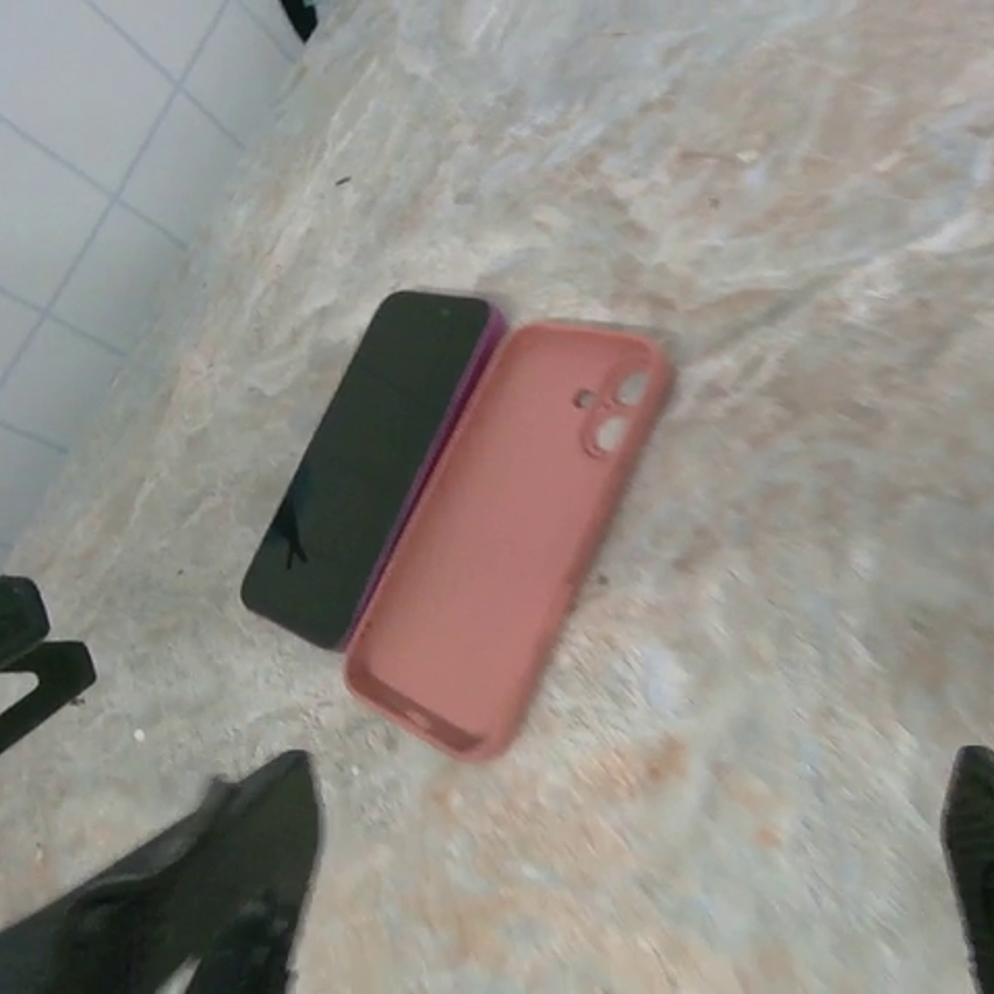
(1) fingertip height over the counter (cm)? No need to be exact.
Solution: The drop is 13 cm.
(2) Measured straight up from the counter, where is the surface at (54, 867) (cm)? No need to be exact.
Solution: It's 0 cm up.
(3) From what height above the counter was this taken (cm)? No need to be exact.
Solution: The camera is at 22 cm.
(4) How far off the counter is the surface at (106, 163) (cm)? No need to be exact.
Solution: It's 4 cm up.
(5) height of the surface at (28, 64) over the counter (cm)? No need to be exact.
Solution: Its height is 9 cm.
